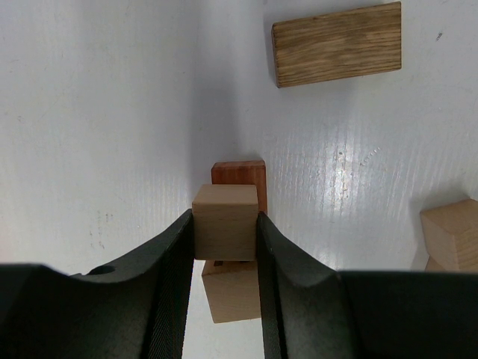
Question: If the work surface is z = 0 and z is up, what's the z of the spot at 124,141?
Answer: around 0.0 inches

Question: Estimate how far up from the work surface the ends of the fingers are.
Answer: around 1.1 inches

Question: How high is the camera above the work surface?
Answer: around 6.5 inches

